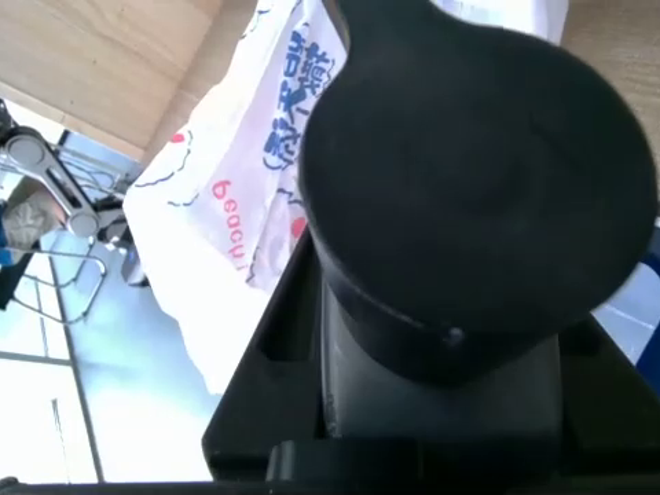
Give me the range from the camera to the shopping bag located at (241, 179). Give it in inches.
14.2

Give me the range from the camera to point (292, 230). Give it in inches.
14.2

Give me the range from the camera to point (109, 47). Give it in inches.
25.5

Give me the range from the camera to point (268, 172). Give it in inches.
14.1

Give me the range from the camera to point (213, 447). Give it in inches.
2.6

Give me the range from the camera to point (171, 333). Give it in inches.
77.0

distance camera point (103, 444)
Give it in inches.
79.8

